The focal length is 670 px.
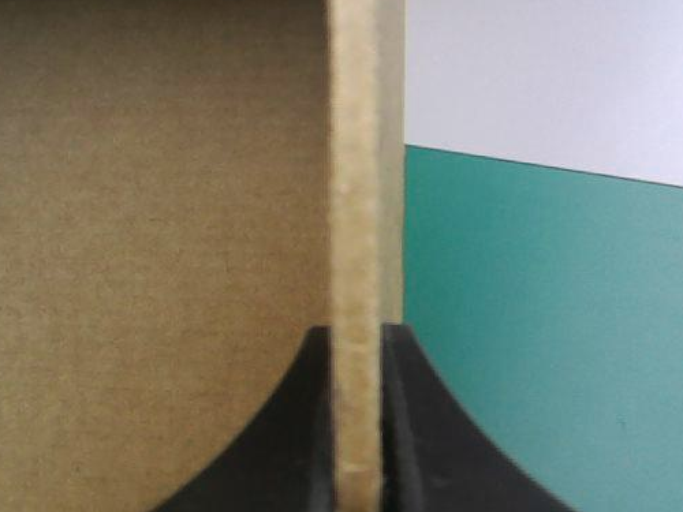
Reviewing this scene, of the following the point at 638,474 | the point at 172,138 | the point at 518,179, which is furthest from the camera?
the point at 518,179

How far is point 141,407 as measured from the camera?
188 millimetres

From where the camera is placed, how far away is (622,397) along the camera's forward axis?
0.49 metres

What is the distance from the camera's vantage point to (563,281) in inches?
21.50

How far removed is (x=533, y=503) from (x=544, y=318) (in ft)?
1.59

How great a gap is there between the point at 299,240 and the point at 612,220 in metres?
0.45

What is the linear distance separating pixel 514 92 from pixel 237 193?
0.55m

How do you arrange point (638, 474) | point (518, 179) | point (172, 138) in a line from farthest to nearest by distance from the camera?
point (518, 179), point (638, 474), point (172, 138)

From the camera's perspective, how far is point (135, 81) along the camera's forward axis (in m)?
0.18

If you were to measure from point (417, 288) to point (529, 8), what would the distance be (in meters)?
0.32

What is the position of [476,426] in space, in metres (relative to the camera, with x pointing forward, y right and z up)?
(0.088, 0.017, -0.022)

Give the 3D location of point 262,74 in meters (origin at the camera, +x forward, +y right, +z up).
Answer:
(0.174, -0.021, 0.048)

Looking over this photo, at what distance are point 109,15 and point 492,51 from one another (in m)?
0.57

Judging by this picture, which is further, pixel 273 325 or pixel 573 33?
pixel 573 33

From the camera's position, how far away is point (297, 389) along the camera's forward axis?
0.10 meters

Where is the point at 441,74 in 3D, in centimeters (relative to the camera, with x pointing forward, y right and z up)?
(69.5, 10.6, 19.1)

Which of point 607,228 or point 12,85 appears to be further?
point 607,228

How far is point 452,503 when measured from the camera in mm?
71

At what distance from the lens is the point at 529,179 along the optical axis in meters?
0.61

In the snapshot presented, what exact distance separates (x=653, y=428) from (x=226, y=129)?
1.342 feet

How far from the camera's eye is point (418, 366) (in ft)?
0.34

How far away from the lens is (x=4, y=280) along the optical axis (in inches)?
7.38

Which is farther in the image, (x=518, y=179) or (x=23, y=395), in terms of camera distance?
(x=518, y=179)
